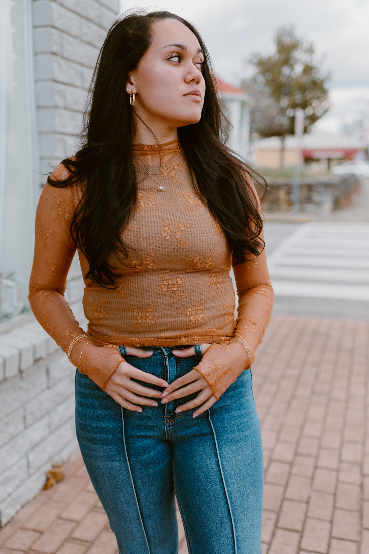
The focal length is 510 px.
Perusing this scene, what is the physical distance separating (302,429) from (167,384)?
2.59 meters

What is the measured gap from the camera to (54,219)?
1.50m

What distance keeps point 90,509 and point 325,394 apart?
2.27 m

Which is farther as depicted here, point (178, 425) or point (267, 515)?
point (267, 515)

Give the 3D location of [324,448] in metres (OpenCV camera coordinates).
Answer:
(0.92, 1.13, 3.44)

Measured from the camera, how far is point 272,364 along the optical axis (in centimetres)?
491

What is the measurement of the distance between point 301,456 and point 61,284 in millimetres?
2334

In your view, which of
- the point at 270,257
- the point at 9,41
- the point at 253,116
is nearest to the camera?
the point at 9,41

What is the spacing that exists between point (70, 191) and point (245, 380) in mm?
752

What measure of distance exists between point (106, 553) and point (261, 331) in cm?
157

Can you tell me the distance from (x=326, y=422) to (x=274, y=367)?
111 cm

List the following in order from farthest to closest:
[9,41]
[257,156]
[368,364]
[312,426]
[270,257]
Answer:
[257,156] → [270,257] → [368,364] → [312,426] → [9,41]

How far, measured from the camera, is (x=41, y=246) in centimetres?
154

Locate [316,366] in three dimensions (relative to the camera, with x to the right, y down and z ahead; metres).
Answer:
(1.24, 0.84, 4.89)

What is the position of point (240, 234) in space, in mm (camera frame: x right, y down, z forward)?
(166, -127, 1543)

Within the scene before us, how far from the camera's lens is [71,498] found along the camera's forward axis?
9.24 feet

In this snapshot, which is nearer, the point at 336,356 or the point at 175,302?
the point at 175,302

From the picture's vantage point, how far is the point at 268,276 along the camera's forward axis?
5.55 feet

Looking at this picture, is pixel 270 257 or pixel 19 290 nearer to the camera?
pixel 19 290

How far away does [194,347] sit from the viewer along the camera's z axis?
140 centimetres

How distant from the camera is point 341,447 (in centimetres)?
344

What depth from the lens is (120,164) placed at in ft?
5.00

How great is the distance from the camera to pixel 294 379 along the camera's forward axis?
15.0 ft
